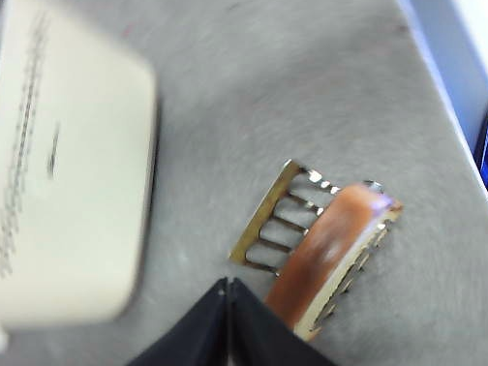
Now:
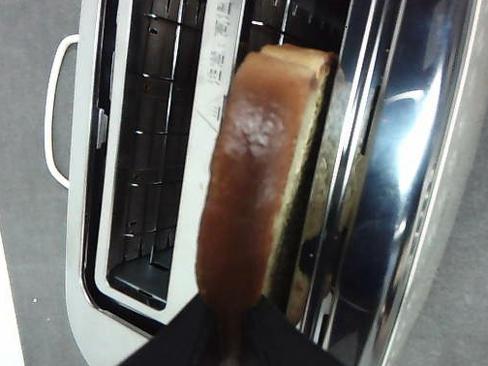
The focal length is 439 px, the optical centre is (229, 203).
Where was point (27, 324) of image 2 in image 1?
out of view
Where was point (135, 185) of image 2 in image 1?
out of view
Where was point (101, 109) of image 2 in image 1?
out of view
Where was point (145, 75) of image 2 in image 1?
out of view
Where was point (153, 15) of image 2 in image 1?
out of view
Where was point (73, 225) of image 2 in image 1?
out of view
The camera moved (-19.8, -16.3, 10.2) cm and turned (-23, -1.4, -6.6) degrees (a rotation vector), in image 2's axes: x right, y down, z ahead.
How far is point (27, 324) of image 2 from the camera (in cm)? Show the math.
Same point in image 1: out of view, so can't triangulate
Depth ≈ 58.5 cm
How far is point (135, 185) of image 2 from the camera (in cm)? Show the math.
Same point in image 1: out of view, so can't triangulate
Depth ≈ 21.1 cm
